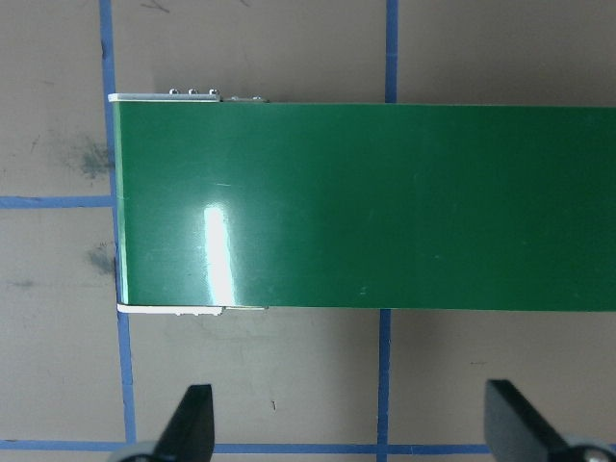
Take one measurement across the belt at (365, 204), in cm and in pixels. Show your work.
Real size ≈ 14.8 cm
Opposite edges: (364, 307), (366, 105)
Apparent size = √((366 - 364)² + (307 - 105)²) = 202 px
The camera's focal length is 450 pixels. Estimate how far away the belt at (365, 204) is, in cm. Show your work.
Depth = focal length × real size / apparent size = 450 × 14.8 / 202 = 33.0 cm
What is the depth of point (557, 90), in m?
0.379
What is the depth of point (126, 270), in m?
0.333
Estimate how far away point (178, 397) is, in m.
0.421
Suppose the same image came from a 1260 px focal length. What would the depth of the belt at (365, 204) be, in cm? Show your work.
Depth = focal length × real size / apparent size = 1260 × 14.8 / 202 = 92.3 cm
